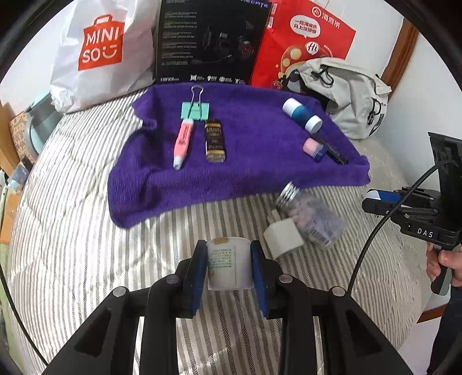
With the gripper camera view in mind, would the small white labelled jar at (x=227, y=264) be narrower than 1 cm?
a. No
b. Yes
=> a
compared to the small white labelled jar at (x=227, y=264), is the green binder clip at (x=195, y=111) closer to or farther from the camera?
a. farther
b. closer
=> a
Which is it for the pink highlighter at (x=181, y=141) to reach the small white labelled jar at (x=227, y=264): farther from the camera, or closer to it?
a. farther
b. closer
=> b
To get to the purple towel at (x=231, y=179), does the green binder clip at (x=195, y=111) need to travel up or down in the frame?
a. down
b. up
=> a
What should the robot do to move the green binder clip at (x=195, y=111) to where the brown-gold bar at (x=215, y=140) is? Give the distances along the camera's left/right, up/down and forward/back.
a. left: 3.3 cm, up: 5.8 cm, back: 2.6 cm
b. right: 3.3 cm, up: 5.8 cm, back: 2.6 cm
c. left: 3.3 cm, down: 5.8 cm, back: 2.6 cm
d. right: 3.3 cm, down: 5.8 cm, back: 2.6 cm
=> d
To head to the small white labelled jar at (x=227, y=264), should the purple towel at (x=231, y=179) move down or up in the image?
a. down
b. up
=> a
